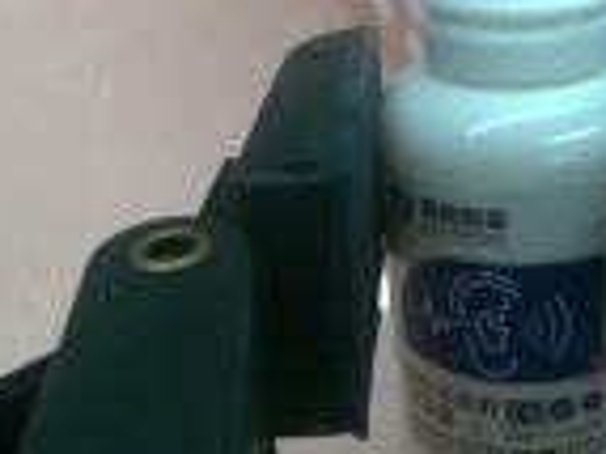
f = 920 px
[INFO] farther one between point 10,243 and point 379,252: Point 10,243.
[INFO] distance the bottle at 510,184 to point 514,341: 2 cm.
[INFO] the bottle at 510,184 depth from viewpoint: 9 cm.
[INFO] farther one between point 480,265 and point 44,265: Point 44,265.
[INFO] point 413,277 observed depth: 10 cm.
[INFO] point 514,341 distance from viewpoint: 10 cm.
